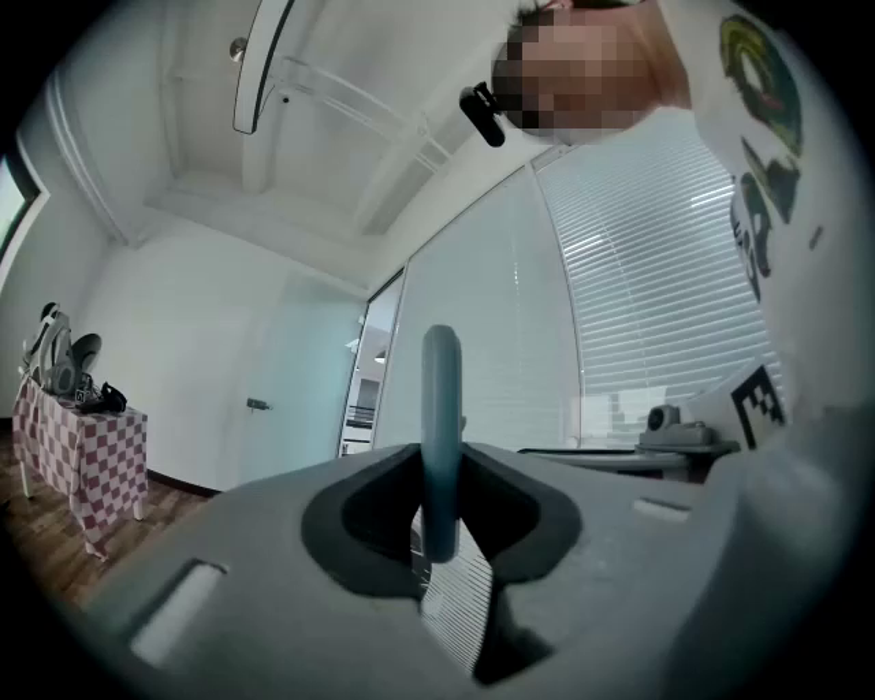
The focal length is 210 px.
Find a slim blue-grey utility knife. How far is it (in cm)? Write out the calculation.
Pixel: (442, 412)
Edges: (420, 443), (461, 443)
Apparent size = 461 - 420 = 41 px
Real size ≈ 2.1 cm
Distance from the camera = focal length × real size / apparent size = 210 × 2.1 / 41 = 10.8 cm
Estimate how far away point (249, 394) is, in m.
1.461
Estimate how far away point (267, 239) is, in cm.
180.2
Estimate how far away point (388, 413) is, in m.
1.184
